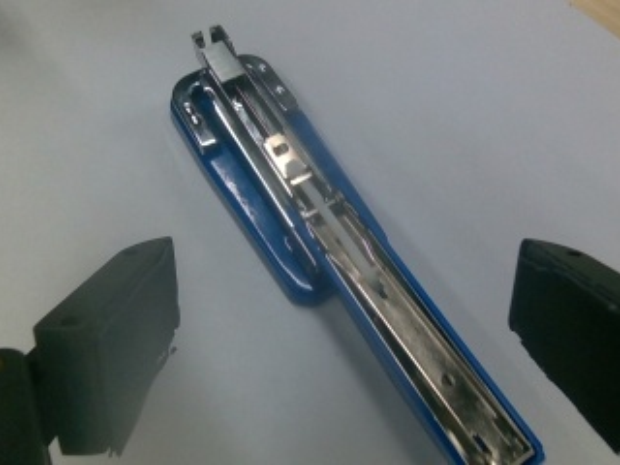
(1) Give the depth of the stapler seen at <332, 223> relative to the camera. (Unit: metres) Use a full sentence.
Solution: The distance from the camera to the stapler seen at <332, 223> is 0.158 metres.
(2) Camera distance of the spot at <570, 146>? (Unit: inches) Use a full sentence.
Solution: The spot at <570, 146> appears at a camera distance of 8.5 inches.
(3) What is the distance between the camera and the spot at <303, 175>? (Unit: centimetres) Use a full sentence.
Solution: The camera sees the spot at <303, 175> at a depth of 16.8 centimetres.
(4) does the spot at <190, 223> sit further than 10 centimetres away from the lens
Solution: yes
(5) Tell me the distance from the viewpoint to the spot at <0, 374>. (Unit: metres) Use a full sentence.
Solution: Relative to the camera, the spot at <0, 374> sits at a depth of 0.059 metres.
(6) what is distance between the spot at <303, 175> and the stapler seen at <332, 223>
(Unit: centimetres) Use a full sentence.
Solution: Measured point to point, the spot at <303, 175> and the stapler seen at <332, 223> are 2.5 centimetres apart.
